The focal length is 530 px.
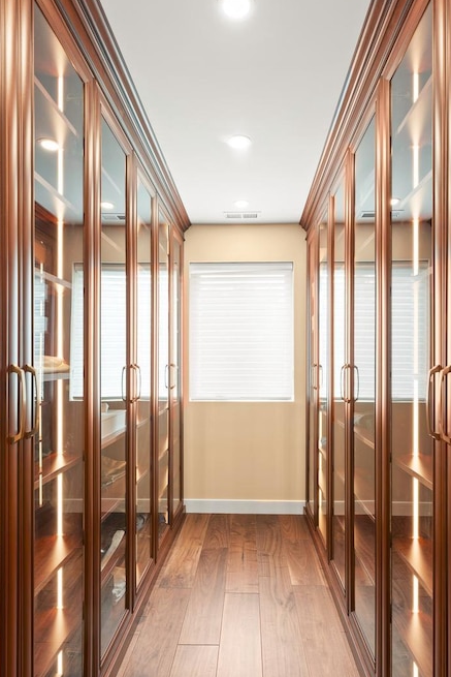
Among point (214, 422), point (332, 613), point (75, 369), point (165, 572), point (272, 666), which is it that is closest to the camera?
point (75, 369)

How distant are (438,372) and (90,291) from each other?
48.1 inches

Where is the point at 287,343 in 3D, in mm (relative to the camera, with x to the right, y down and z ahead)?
(547, 51, 4631)

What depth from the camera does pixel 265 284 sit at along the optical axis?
4679mm

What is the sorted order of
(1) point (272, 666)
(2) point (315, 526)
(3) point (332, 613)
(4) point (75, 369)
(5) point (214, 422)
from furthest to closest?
(5) point (214, 422) → (2) point (315, 526) → (3) point (332, 613) → (1) point (272, 666) → (4) point (75, 369)

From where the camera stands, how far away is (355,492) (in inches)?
92.9

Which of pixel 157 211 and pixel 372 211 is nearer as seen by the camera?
pixel 372 211

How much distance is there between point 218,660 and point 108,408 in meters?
1.22

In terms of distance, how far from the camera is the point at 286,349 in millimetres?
4636

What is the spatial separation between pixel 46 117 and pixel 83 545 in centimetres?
140

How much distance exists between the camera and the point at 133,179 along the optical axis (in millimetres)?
2615

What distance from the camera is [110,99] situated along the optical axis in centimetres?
223

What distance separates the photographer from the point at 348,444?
2461mm

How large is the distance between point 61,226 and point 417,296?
3.69 feet

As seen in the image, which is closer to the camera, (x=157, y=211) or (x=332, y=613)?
(x=332, y=613)

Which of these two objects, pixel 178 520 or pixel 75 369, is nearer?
pixel 75 369

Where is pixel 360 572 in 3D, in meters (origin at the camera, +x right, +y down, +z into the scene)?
(0.61, 1.05, 2.29)

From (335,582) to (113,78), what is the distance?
2713mm

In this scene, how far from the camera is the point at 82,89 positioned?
1.90 metres

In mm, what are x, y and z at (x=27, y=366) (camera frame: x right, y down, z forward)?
(-492, 71, 1319)

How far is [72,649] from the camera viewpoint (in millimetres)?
1734

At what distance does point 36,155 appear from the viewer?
4.84ft

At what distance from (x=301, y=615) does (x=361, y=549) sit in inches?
27.4
